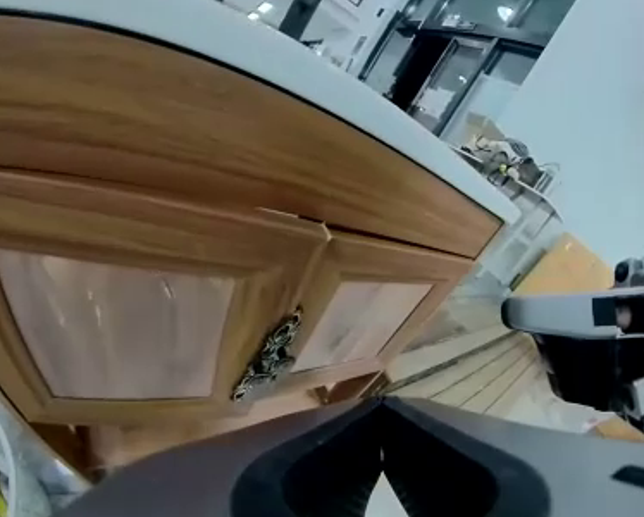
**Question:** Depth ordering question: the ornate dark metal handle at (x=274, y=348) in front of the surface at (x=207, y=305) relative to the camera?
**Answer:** No

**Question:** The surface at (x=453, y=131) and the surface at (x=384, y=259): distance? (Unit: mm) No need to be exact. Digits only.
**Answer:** 3455

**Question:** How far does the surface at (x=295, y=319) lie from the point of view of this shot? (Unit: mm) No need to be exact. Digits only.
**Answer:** 277

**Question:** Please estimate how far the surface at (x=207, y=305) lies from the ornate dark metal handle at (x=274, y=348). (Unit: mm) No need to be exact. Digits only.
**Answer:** 106

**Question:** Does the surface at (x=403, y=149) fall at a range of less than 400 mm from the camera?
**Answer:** Yes

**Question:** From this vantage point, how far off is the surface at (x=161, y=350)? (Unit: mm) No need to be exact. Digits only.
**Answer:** 237

